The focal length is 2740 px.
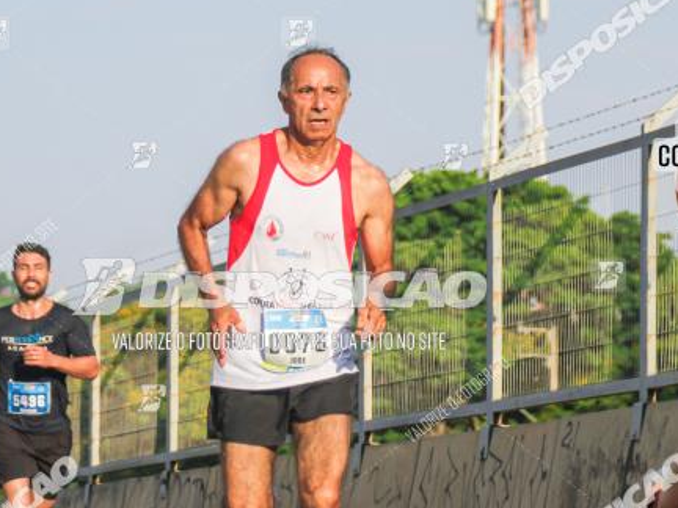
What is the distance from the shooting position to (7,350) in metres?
18.1

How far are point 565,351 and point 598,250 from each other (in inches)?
31.9

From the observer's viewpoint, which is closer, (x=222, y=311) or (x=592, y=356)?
(x=222, y=311)

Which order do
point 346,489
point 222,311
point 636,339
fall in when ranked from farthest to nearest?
1. point 346,489
2. point 636,339
3. point 222,311

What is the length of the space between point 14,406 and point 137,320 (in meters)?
4.00

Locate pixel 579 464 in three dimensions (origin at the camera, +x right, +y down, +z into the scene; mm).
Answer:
(1330, 1165, 15147)

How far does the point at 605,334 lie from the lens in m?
15.2

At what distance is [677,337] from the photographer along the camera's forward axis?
47.4ft

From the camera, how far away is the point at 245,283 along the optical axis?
1007cm

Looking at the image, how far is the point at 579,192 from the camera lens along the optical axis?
50.6ft

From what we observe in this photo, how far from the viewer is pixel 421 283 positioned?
17.6 meters

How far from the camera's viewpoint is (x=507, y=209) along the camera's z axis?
1636 cm

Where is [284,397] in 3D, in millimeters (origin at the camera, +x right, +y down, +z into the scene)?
(-201, 534, 10192)

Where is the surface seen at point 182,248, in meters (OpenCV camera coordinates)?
(-0.60, -0.02, 10.52)

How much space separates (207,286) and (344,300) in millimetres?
507

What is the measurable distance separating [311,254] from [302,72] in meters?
0.67

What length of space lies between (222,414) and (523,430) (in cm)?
588

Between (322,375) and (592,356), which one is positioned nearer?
(322,375)

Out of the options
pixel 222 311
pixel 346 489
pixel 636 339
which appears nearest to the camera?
pixel 222 311

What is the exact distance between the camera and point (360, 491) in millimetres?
17988

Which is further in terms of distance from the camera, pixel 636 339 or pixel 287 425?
pixel 636 339

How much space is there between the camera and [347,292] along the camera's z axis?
10.0 metres

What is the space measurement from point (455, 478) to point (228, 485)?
6.50m
